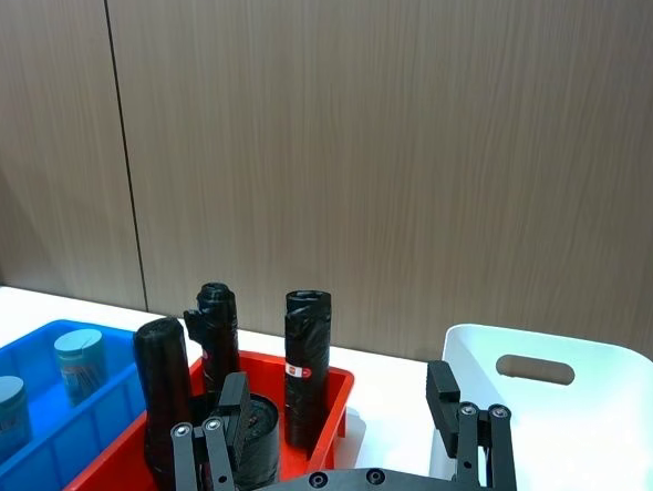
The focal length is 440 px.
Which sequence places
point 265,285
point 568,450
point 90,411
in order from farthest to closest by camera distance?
point 265,285, point 568,450, point 90,411

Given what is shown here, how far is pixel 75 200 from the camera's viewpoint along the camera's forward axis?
2.330ft

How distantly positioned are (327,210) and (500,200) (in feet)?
0.719

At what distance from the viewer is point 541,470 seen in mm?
427

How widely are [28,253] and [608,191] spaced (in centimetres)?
90.3

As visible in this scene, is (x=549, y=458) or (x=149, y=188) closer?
(x=549, y=458)

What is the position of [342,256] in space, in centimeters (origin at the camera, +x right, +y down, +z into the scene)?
(2.2, 1.5, 60.3)

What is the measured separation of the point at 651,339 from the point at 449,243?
259 millimetres

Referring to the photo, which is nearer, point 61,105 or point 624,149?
point 624,149

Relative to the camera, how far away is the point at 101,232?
71.6cm

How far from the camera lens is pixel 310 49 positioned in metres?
0.532

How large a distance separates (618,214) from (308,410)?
400mm

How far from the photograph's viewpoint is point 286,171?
0.590 metres

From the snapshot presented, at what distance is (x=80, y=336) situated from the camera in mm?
499

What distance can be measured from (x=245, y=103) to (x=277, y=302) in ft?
0.942

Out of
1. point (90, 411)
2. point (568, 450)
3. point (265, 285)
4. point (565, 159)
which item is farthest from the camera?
point (265, 285)

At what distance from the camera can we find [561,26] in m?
0.445

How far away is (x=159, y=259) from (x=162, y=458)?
14.95 inches

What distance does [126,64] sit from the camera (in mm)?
612

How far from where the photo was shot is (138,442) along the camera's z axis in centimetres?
38.4

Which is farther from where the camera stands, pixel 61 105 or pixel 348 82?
pixel 61 105

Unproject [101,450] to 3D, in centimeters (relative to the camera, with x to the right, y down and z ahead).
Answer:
(-22.7, 20.6, 43.7)

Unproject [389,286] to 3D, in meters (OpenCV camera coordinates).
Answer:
(0.085, 0.056, 0.596)
